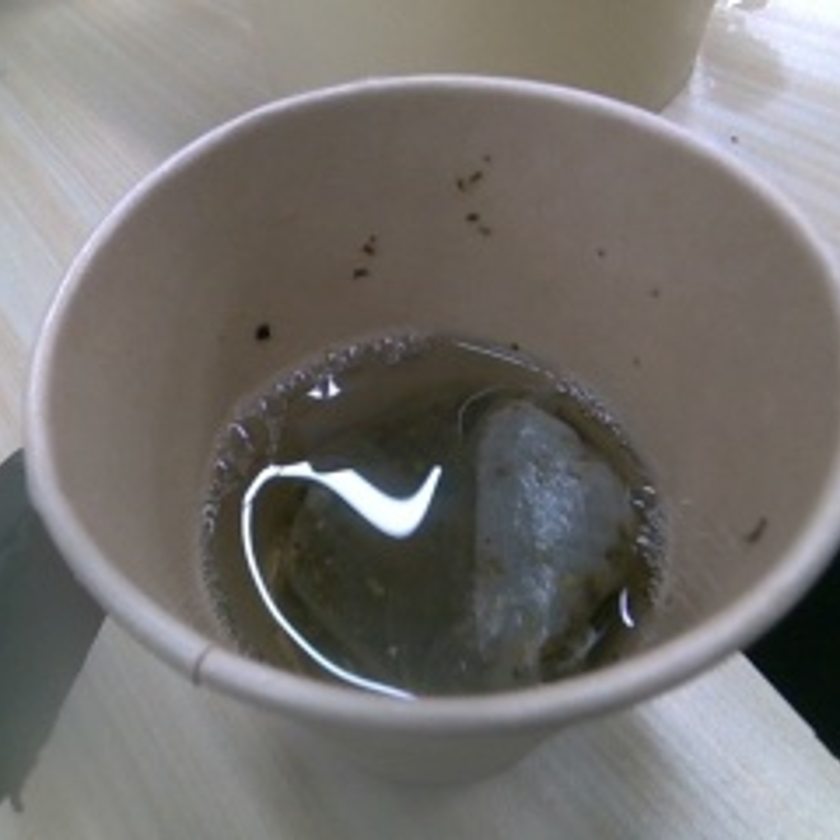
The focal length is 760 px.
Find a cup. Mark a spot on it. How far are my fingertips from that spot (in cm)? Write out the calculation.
Where the fingertips would meet: pixel (394, 477), depth ~ 11.2 cm
Cup: pixel (642, 267), depth ~ 8.2 cm
Ahead = object depth - fingertip depth = 8.2 - 11.2 = -3.0 cm
Right of the fingertips ~ 2.4 cm
Down from the fingertips ~ -2.5 cm
Straight-line distance = sqrt(ahead**2 + right**2 + down**2) = sqrt((-3.0)**2 + 2.4**2 + (-2.5)**2) = 4.6 cm
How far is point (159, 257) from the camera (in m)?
0.08
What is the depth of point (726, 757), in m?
0.12
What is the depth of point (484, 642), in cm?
9.1
